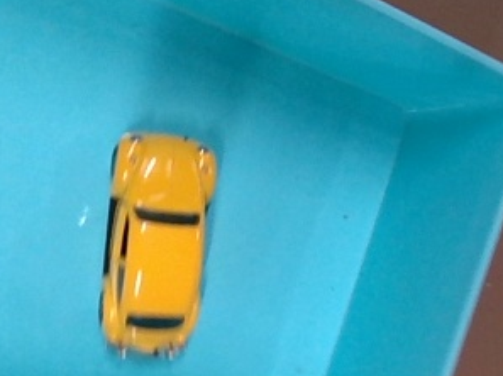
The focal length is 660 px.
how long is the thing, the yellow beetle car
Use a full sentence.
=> Lengthwise, the yellow beetle car comes in at around 11.0 cm.
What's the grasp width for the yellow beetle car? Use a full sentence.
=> The estimated width of the yellow beetle car is 4.7 cm.
